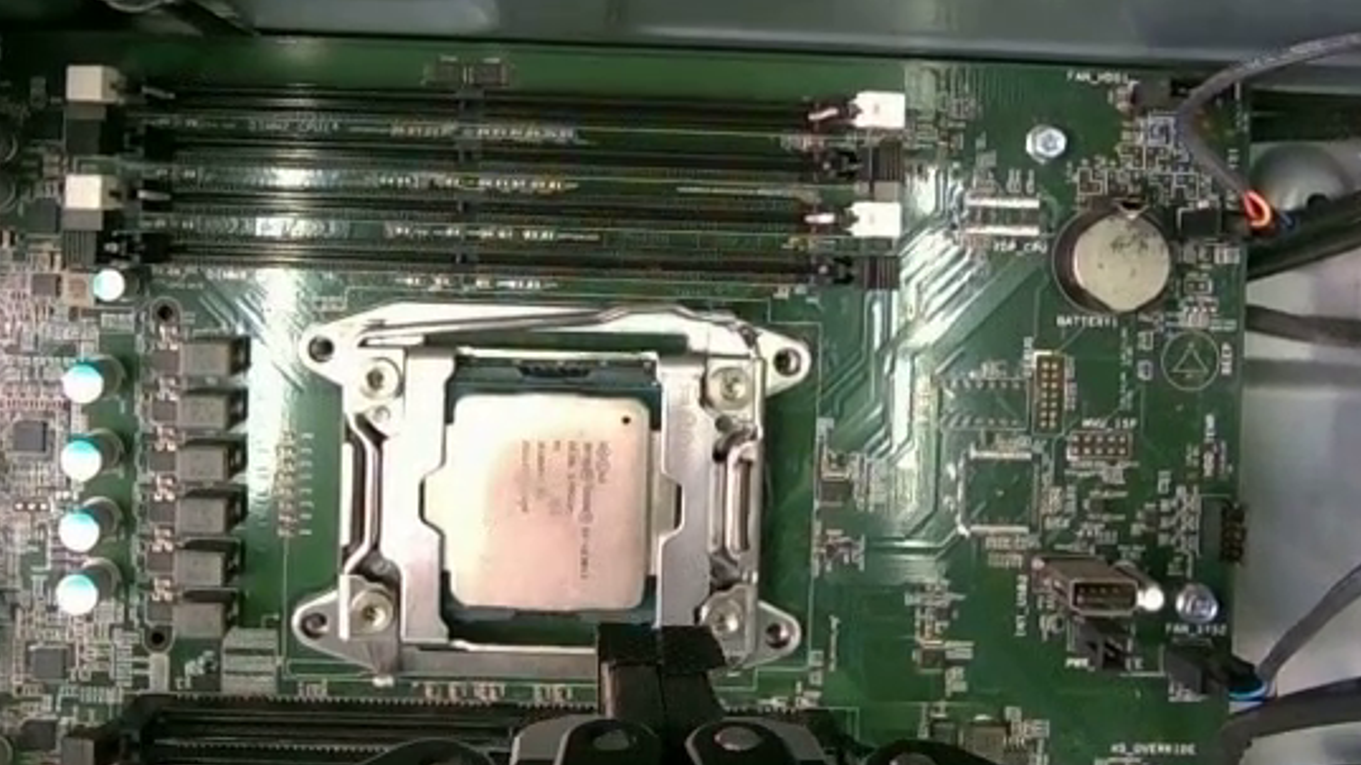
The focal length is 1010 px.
Input: I'm about to grab the coin battery located at (1106,257). How wide is it? Tell me briefly.
Output: It measures about 2.4 centimeters.
Input: What's the depth of the coin battery located at (1106,257) in this frame? Tell me briefly.
Output: About 20.0 centimeters from the camera.
Input: Give me the depth of the cpu cover located at (556,363). Tell me briefly.
Output: Its depth is about 20.1 centimeters.
